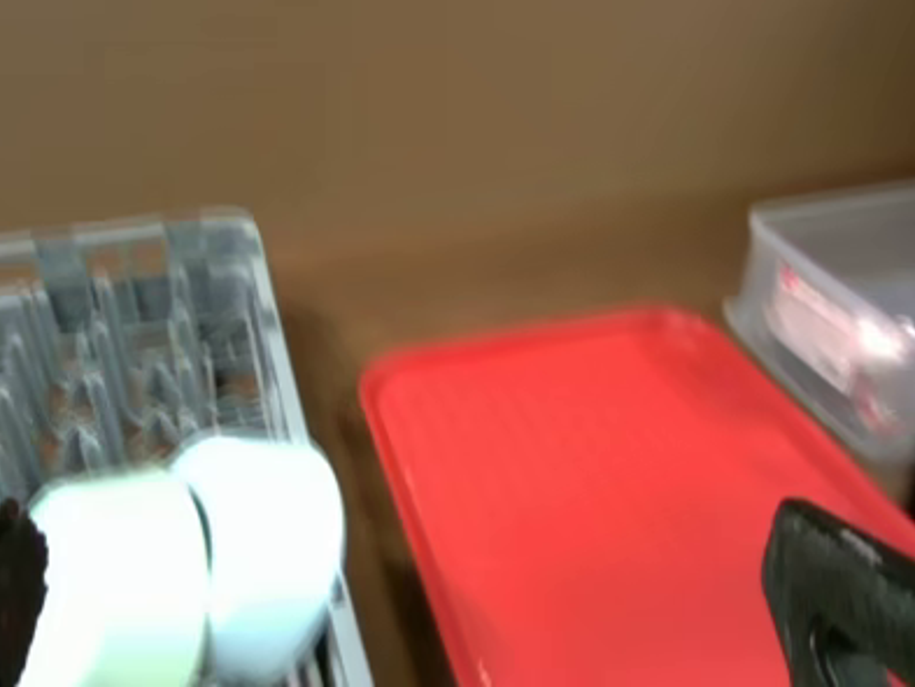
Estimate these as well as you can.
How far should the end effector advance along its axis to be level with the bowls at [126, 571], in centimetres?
14.4cm

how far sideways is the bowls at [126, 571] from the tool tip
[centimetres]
left 10.9cm

